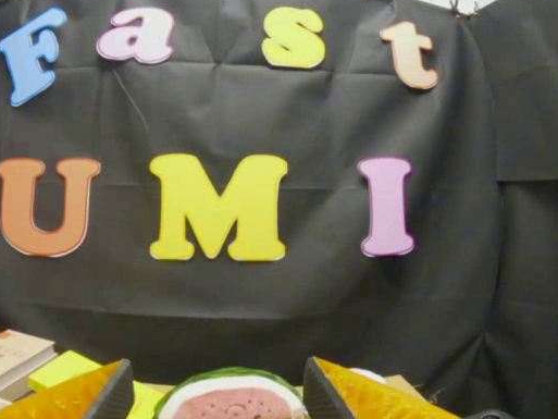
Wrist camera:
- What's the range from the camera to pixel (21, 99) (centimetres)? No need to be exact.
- Roughly 78 cm.
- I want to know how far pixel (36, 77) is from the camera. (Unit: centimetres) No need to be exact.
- Estimated at 79 cm.
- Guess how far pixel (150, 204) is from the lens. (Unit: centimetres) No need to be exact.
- It's roughly 83 cm from the lens.
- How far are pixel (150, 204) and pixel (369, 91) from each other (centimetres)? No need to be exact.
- It comes to 70 cm.
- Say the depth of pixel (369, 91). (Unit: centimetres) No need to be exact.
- Maybe 93 cm.
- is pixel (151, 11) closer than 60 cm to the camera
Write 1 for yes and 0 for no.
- 0
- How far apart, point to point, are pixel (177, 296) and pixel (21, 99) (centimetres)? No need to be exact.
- About 81 cm apart.
